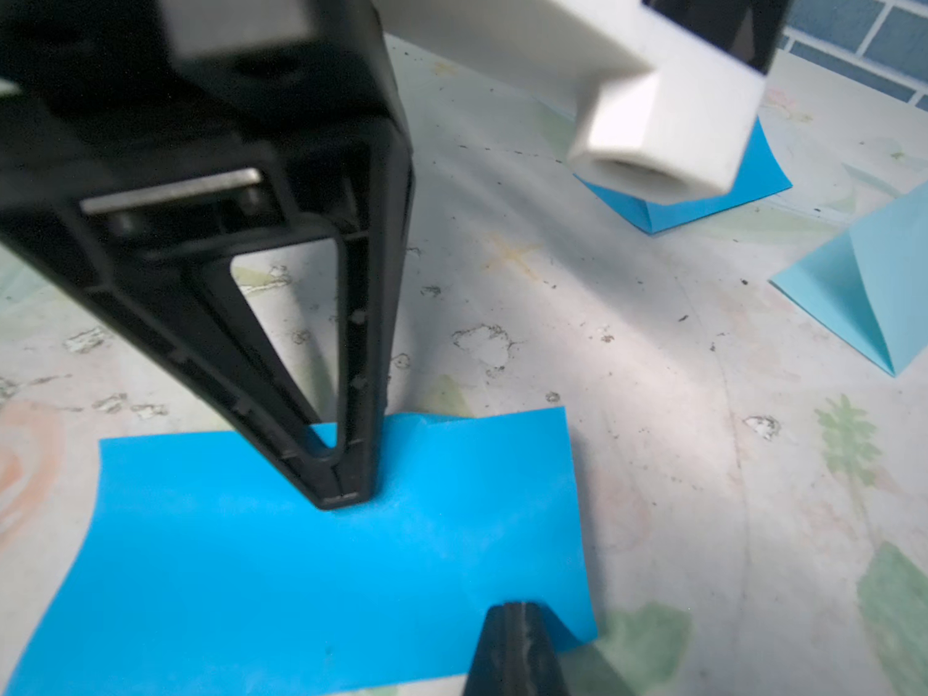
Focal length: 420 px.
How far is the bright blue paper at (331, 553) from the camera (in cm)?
9.9
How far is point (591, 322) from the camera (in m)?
0.162
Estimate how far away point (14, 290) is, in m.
0.140
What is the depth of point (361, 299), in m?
0.087
